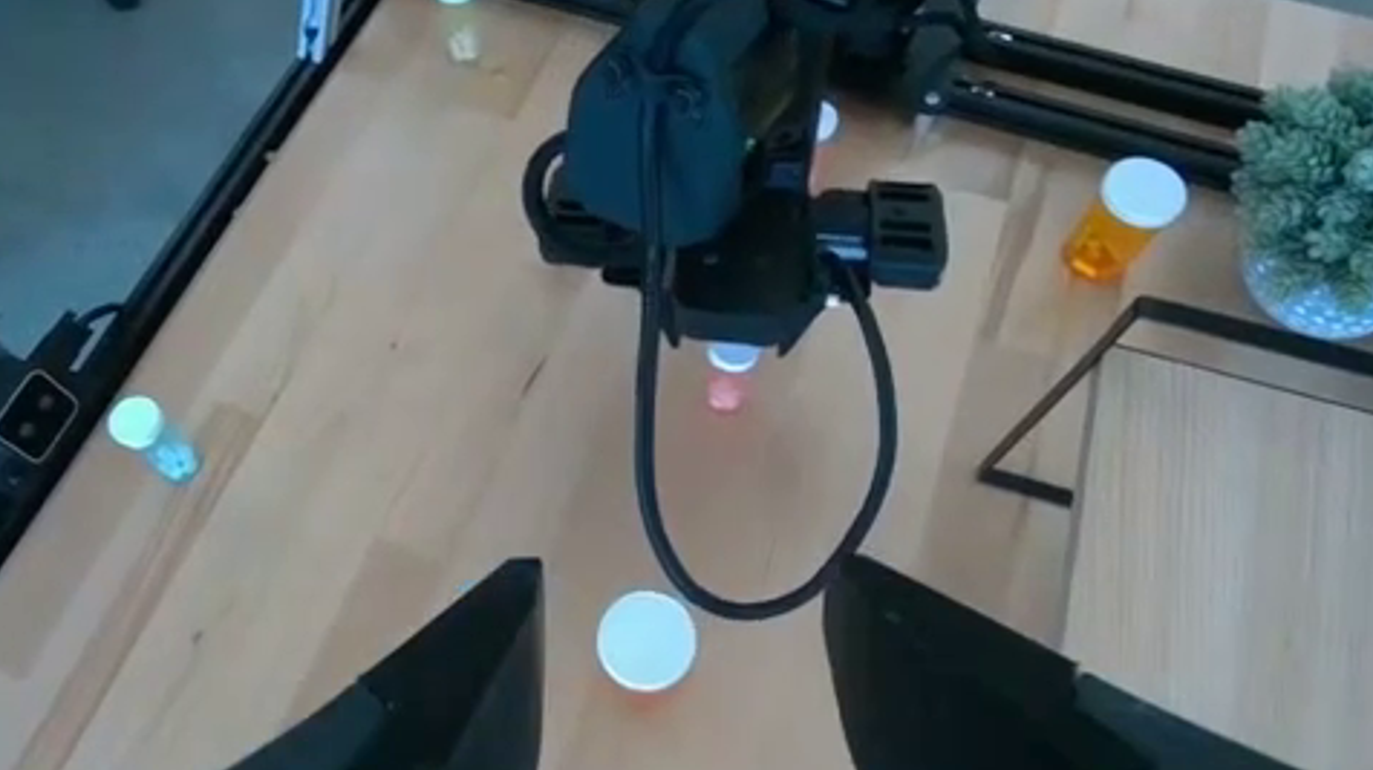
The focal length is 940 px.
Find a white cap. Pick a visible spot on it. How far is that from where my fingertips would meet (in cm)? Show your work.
Where the fingertips would meet: at (692, 611), depth ≈ 10.9 cm
White cap: at (1143, 188), depth ≈ 53.0 cm
Forward = object depth − fingertip depth = 53.0 − 10.9 = 42.1 cm
Right of the fingertips ≈ 29.8 cm
Down from the fingertips ≈ -16.8 cm
Distance = √(forward² + right² + down²) = √(42.1² + 29.8² + (-16.8)²) = 54.2 cm
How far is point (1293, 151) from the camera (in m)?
0.487
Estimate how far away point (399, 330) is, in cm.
57.6
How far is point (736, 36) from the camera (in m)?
0.292
